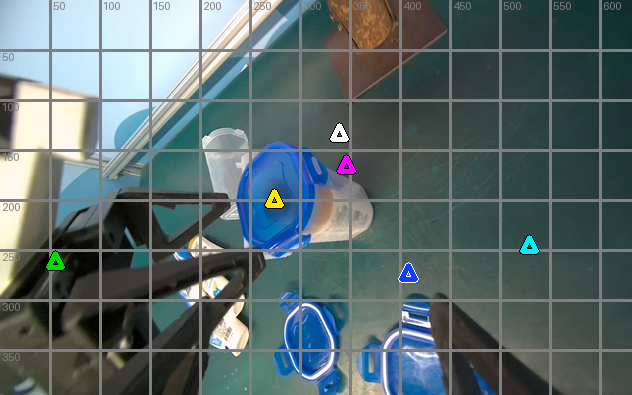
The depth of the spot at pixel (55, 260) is 11.6 centimeters.
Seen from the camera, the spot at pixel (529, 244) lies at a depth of 19.7 centimeters.
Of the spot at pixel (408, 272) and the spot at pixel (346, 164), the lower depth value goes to the spot at pixel (408, 272).
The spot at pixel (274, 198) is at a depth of 18.8 centimeters.
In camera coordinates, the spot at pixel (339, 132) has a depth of 33.5 centimeters.
